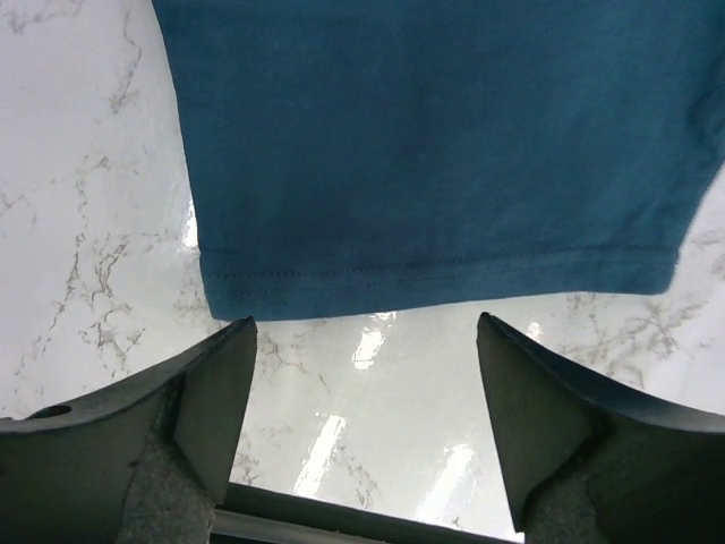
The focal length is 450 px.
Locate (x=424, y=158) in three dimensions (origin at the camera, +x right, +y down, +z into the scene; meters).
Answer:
(0.019, -0.039, 0.150)

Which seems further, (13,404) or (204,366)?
(13,404)

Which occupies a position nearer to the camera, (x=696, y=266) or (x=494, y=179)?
(x=494, y=179)

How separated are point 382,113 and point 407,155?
0.016m

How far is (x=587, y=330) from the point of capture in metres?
0.186

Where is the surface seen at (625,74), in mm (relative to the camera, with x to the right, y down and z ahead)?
(86, -67, 147)

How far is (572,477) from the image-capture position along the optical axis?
7.9 centimetres

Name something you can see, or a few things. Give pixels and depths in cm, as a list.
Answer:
- teal t-shirt [442, 147]: 15.0 cm

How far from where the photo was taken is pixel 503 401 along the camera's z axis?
0.119m

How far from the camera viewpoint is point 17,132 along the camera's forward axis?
5.39 inches

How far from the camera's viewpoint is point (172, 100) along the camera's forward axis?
13.8 cm

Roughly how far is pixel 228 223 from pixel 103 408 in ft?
0.282

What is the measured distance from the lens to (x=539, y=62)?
0.143 meters

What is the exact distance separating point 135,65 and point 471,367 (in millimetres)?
163

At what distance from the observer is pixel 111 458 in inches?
2.61

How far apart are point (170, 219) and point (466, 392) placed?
0.448 ft

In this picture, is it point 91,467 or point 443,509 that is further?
point 443,509

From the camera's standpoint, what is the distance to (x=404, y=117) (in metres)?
0.145
